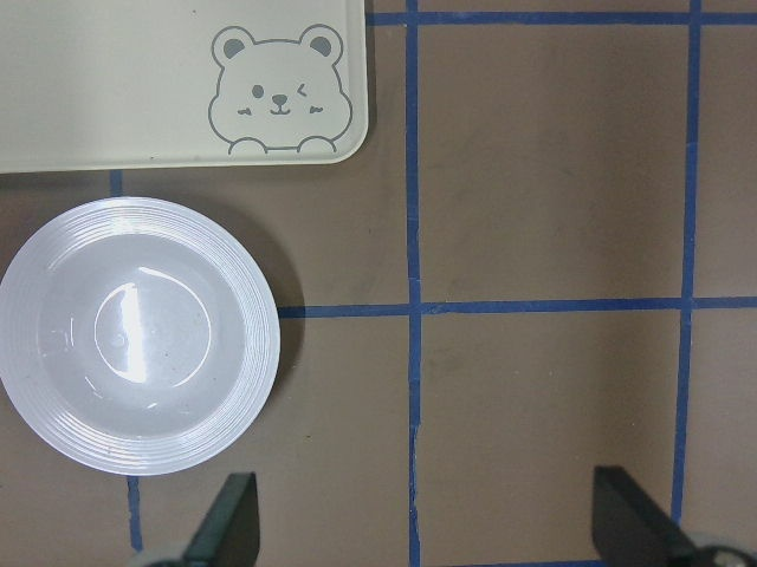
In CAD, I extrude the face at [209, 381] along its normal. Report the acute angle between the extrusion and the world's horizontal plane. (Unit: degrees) 62
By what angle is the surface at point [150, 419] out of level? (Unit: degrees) 28
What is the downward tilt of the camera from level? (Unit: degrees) 84
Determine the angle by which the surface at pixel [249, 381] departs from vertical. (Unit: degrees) 81
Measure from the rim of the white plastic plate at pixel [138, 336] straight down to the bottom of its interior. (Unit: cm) 3
